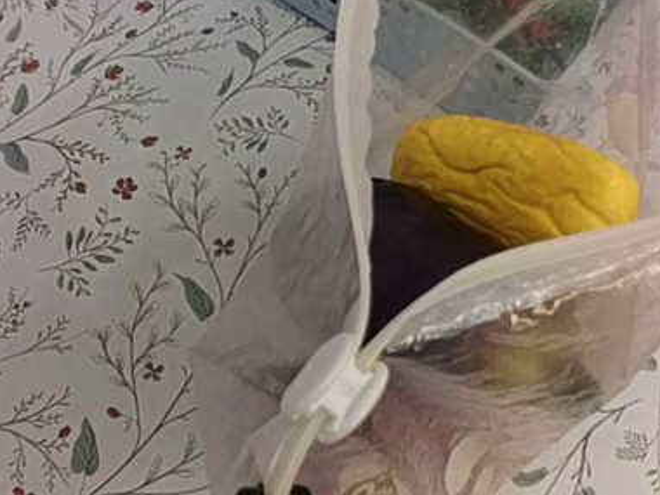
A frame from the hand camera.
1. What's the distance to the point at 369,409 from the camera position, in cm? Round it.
Estimated at 9 cm.
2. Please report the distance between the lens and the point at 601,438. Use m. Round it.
Somewhere near 0.32 m.
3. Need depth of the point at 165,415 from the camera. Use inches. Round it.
Somewhere near 12 in.
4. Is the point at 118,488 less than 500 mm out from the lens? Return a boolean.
true
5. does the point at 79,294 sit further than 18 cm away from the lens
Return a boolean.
true
